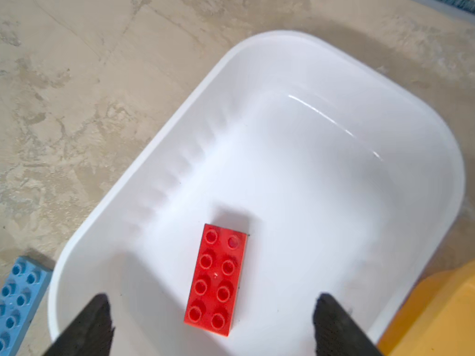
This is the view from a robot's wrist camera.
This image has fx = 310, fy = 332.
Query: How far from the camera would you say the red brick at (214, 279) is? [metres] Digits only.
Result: 0.215
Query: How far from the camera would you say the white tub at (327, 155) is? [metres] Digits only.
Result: 0.248
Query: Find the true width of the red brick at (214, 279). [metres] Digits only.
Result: 0.031
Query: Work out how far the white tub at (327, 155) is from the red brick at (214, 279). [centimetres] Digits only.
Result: 12.3
